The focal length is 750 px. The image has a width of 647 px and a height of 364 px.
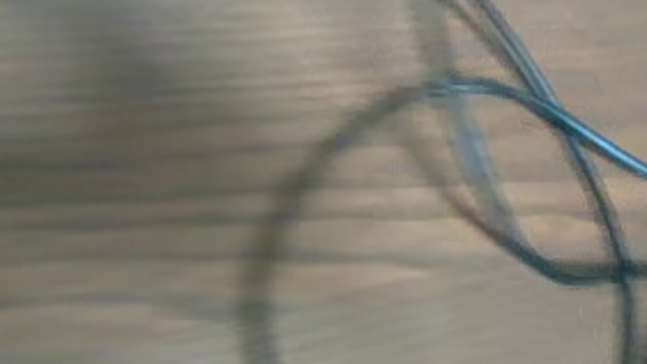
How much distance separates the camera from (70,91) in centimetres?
27.6

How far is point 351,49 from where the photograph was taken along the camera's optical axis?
0.319 metres

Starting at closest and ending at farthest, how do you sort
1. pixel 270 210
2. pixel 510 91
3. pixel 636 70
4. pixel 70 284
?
pixel 70 284 < pixel 270 210 < pixel 510 91 < pixel 636 70

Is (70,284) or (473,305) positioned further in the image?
(473,305)

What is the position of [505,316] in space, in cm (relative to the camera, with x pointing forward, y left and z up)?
(29.8, -7.2, -5.4)

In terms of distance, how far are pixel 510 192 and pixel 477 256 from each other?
3.4 cm

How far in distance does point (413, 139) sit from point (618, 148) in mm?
100

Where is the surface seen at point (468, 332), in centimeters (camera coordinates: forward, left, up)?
(29.1, -5.6, -5.9)

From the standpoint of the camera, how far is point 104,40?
287mm

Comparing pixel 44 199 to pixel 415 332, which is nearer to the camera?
pixel 44 199

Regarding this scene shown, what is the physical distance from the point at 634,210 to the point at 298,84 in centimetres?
16.0

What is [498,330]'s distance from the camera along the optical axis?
0.295 metres

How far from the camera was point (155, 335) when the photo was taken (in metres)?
0.255

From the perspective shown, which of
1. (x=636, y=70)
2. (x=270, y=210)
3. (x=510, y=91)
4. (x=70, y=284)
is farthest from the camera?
(x=636, y=70)

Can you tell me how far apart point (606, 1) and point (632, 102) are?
5.4 centimetres

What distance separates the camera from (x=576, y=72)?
352mm

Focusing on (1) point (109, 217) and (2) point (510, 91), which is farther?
(2) point (510, 91)

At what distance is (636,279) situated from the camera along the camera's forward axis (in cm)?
32.3

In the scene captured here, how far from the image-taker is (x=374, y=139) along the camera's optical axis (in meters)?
0.308

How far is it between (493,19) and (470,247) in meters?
0.111

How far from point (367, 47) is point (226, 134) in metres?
0.075

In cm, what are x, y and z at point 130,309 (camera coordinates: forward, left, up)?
(25.5, 6.7, -4.4)

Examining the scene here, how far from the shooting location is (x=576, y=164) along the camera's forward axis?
33.4 cm
